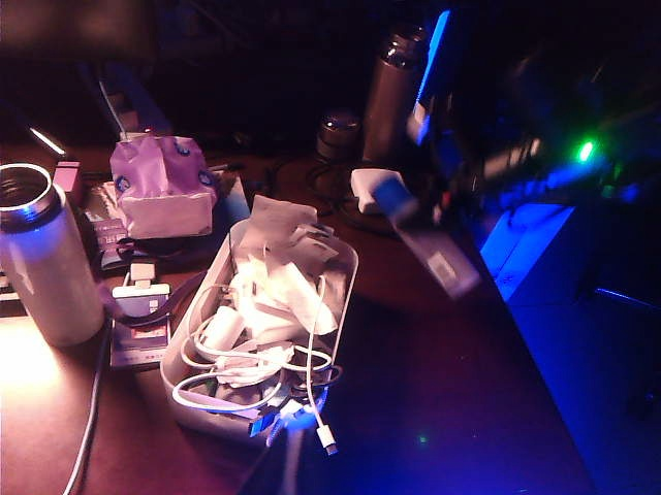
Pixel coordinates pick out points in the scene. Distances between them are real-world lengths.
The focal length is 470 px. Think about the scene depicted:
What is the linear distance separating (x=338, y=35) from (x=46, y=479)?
908 mm

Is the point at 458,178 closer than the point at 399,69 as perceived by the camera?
Yes

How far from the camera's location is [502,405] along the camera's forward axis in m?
0.539

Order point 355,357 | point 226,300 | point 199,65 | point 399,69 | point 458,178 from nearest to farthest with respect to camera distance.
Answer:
1. point 458,178
2. point 226,300
3. point 355,357
4. point 399,69
5. point 199,65

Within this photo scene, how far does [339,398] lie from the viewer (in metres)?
0.512

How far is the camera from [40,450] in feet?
1.417

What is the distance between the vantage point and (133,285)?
0.560 m

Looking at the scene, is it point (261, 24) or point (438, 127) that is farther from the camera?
point (261, 24)

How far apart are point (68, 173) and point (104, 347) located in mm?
247

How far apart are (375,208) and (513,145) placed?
1.002 ft

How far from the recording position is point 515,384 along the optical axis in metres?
0.559

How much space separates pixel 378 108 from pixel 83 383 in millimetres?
532

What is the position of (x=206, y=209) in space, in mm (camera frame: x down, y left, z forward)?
(-48, 164, 576)

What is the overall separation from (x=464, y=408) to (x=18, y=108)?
735mm

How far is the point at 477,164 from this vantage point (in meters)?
0.436

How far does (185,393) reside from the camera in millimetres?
400

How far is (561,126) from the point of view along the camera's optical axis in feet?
1.219

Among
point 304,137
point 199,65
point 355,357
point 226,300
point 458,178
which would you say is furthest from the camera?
point 199,65

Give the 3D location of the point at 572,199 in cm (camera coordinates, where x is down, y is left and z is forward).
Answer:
(-4.2, -20.1, 40.6)

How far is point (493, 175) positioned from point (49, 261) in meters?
0.397

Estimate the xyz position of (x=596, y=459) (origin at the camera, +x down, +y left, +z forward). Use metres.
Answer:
(0.581, -0.707, 1.294)

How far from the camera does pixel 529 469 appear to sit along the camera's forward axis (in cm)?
49.5

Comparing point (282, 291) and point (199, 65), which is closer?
point (282, 291)
